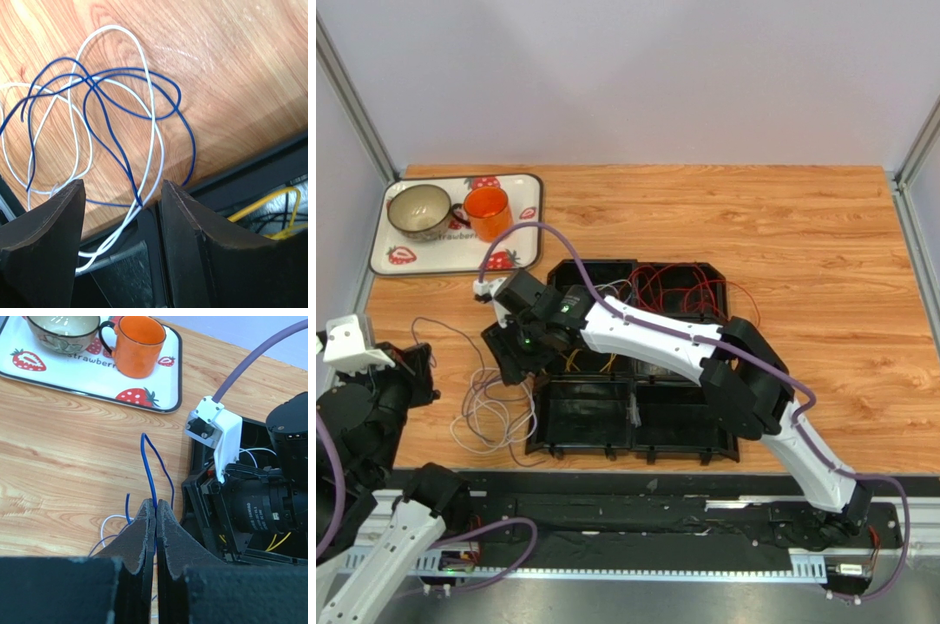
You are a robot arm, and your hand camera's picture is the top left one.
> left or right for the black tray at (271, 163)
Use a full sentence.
To grasp the black tray at (271, 163), the jaws have to slide right.
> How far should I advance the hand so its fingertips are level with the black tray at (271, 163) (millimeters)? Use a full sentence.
The fingertips would draw level with the black tray at (271, 163) after a forward move of 7 mm.
